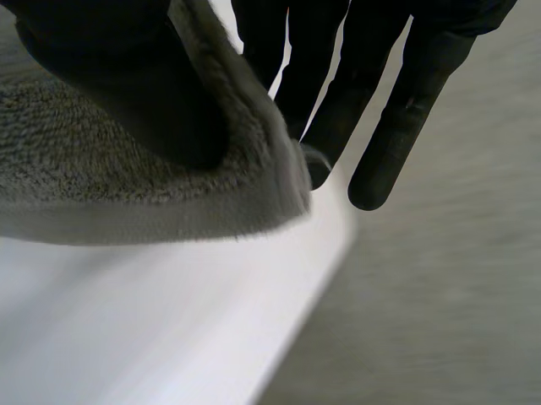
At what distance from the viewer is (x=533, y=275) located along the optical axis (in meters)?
0.58

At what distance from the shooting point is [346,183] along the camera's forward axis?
2.272ft

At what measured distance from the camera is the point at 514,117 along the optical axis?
0.51 metres

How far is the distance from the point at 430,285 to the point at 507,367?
8.68 inches

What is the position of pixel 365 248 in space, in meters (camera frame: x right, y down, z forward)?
(0.214, 0.106, 0.728)

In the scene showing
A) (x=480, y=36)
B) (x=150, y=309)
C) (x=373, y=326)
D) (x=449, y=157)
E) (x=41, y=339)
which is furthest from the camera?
(x=373, y=326)

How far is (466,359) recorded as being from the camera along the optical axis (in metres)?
0.71

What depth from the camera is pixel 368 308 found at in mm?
785

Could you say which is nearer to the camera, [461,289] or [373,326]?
[461,289]

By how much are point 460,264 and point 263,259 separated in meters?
0.43

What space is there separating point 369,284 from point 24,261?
683mm

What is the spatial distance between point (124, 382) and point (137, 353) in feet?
0.07

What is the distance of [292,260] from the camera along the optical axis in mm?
485

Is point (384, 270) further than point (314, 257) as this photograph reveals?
Yes

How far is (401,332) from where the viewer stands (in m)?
0.76

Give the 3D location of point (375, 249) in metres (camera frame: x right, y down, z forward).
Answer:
(0.233, 0.107, 0.717)

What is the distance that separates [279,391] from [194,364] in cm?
92.7

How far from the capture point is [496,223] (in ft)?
1.89

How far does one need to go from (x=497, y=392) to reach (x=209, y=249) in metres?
0.74

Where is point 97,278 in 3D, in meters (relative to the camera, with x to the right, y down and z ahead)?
(-0.134, 0.062, 0.261)

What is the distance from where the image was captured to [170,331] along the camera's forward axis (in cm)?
30.2

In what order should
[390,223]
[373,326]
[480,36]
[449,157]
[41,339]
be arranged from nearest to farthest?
[41,339], [480,36], [449,157], [390,223], [373,326]

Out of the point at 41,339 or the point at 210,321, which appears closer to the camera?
the point at 41,339
